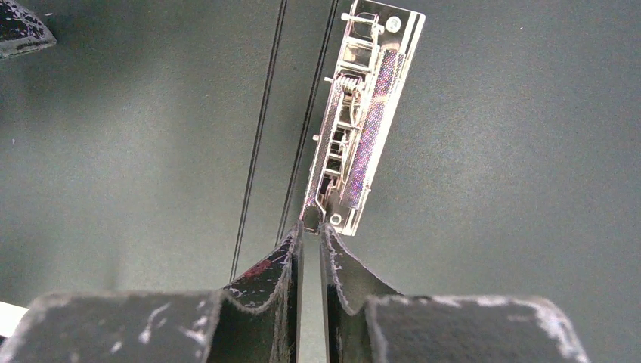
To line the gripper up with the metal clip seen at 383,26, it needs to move 2.9 cm to the right.
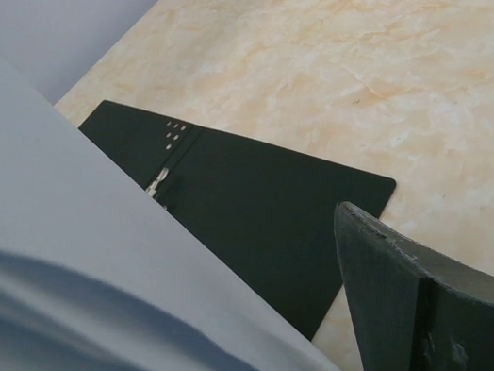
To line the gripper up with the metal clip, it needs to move 8.1 cm to the left.
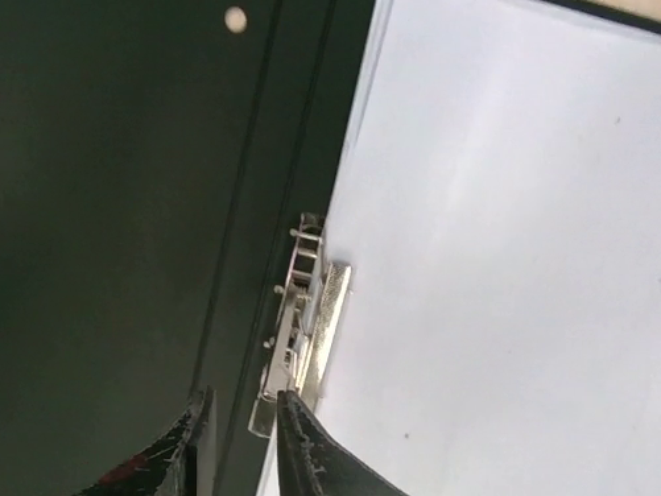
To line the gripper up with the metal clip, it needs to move 2.8 cm to the right.
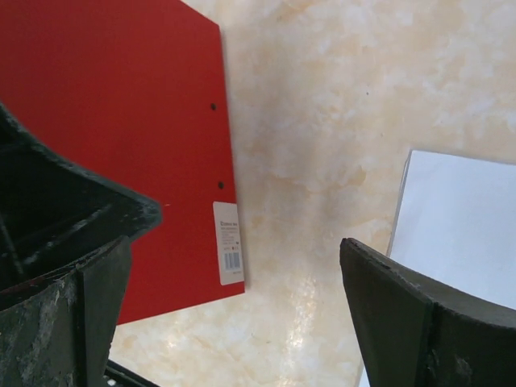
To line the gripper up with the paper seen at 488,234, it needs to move 21.4 cm to the right.
